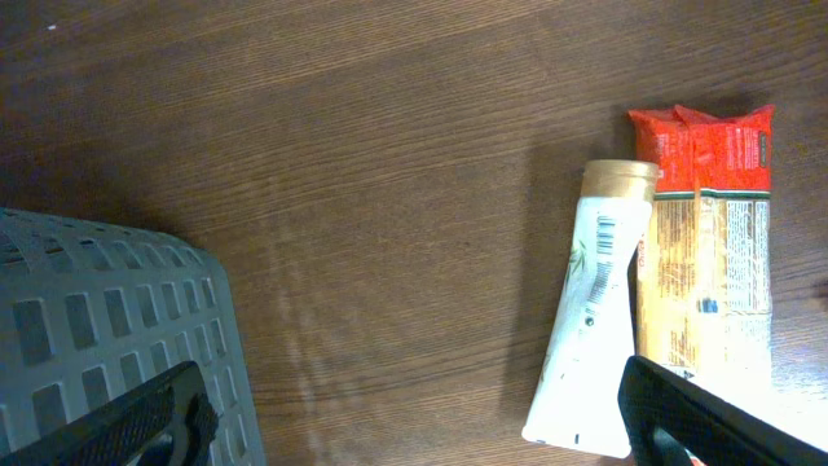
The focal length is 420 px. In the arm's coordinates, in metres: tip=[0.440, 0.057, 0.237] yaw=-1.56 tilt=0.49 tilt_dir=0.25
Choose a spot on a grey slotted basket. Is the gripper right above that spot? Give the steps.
Grey slotted basket: at (117, 303)
Going straight down, the gripper lands at: (453, 283)
Gap right in the image ≈ -0.172 m
Gap up in the image ≈ -0.001 m
Image right, in the arm's axes = (cos(yaw), sin(yaw)) = (cos(-1.56), sin(-1.56)) = (0.011, -1.000)
Image up, in the arm's axes = (-sin(yaw), cos(yaw)) = (1.000, 0.011)
Move = gap right × image right + gap up × image up = -0.172 × (0.011, -1.000) + (-0.001) × (1.000, 0.011) = (-0.003, 0.172) m
Goal = tip + move = (0.440, 0.057) + (-0.003, 0.172) = (0.437, 0.229) m
Length of the move = √((-0.003)² + 0.172²) = 0.172 m
Lined up (within 0.02 m)? 0.172 ≥ 0.02, so no
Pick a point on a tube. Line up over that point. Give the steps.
Tube: at (573, 421)
Going straight down, the gripper lands at: (453, 283)
Gap right in the image ≈ 0.090 m
Gap up in the image ≈ -0.099 m
Image right, in the arm's axes = (cos(yaw), sin(yaw)) = (cos(-1.56), sin(-1.56)) = (0.011, -1.000)
Image up, in the arm's axes = (-sin(yaw), cos(yaw)) = (1.000, 0.011)
Move = gap right × image right + gap up × image up = 0.090 × (0.011, -1.000) + (-0.099) × (1.000, 0.011) = (-0.098, -0.091) m
Goal = tip + move = (0.440, 0.057) + (-0.098, -0.091) = (0.342, -0.034) m
Length of the move = √((-0.098)² + (-0.091)²) = 0.134 m
Lined up before the move (within 0.02 m)? 0.134 ≥ 0.02, so no
